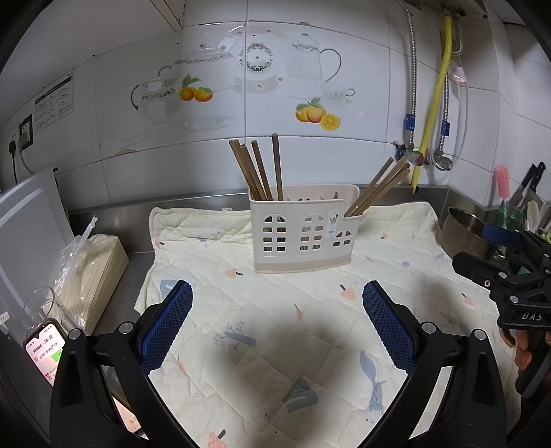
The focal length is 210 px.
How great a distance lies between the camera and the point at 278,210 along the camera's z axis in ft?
1.046

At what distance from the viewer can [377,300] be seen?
0.082 meters

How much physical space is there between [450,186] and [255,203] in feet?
2.169

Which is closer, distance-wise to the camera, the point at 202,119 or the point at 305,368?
the point at 305,368

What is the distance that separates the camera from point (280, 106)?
36.9 centimetres

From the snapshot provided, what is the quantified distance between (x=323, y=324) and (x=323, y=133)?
14.28 inches

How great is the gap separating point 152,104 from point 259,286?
40.0 centimetres

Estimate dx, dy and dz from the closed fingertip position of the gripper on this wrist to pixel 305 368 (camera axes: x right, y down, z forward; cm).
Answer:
(3.6, 14.9, 9.0)

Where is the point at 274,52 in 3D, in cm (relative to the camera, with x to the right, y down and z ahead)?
(-0.6, -32.5, 31.0)

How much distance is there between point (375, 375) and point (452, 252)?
0.373 m

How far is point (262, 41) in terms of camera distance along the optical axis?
0.964ft

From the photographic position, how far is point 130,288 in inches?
12.88

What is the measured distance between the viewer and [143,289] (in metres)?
0.292

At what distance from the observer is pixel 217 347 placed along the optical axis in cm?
24.3

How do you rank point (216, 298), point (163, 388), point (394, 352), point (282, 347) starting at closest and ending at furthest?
point (394, 352)
point (163, 388)
point (282, 347)
point (216, 298)

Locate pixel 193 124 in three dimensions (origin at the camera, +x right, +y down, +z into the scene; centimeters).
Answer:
(-16.1, -18.9, 35.3)

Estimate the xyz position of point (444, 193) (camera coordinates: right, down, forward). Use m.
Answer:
(0.548, -0.095, 0.533)

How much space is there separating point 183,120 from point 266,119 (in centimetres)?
16.2

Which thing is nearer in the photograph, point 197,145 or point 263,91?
point 263,91

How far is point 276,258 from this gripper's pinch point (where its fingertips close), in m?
0.238

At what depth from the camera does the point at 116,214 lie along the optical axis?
0.373 m

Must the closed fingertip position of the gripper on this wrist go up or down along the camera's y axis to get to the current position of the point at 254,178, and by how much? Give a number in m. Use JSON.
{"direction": "up", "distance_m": 0.097}

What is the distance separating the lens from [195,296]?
1.045 feet

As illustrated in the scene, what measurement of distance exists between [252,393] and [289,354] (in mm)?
74

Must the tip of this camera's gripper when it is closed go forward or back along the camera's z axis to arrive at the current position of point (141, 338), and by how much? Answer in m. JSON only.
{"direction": "back", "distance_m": 0.076}

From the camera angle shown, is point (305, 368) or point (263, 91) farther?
point (263, 91)

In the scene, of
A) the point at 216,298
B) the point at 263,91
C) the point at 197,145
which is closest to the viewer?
the point at 216,298
